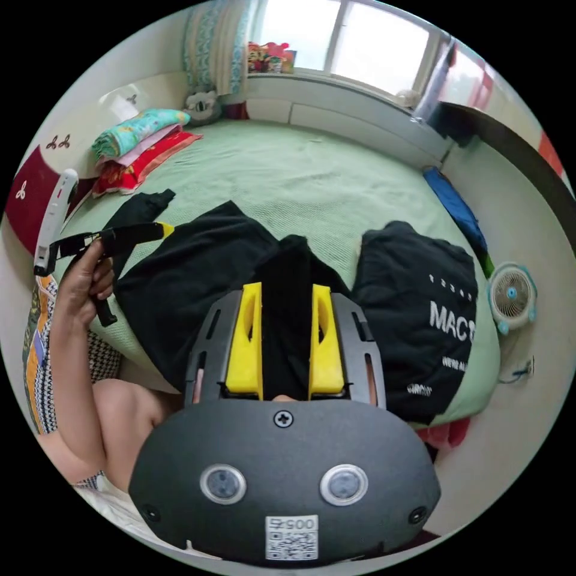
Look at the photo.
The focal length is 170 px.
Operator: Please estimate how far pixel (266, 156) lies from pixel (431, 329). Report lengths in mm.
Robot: ~875 mm
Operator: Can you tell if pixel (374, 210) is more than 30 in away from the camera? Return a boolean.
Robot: False
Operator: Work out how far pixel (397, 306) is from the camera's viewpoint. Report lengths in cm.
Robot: ~23.5 cm
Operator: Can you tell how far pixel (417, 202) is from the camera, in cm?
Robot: ~64.4 cm
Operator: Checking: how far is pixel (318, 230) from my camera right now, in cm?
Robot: ~44.4 cm
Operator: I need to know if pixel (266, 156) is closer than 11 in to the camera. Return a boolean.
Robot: False
